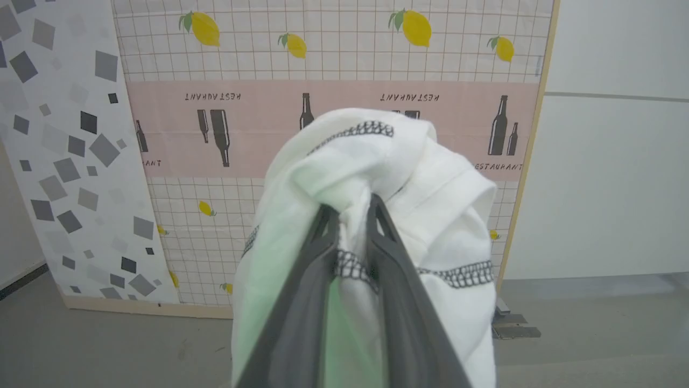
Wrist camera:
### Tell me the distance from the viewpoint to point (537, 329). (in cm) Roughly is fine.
100

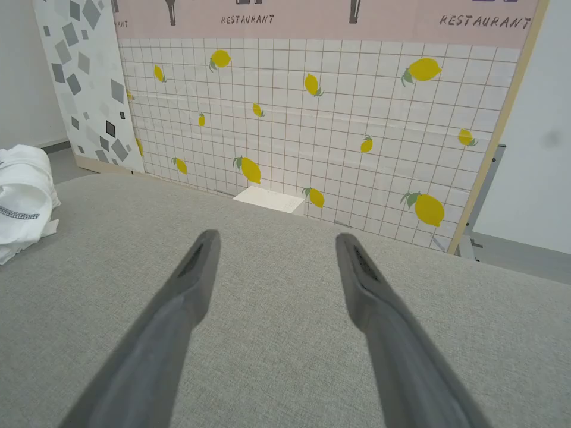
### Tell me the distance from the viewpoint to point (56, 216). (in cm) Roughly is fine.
42

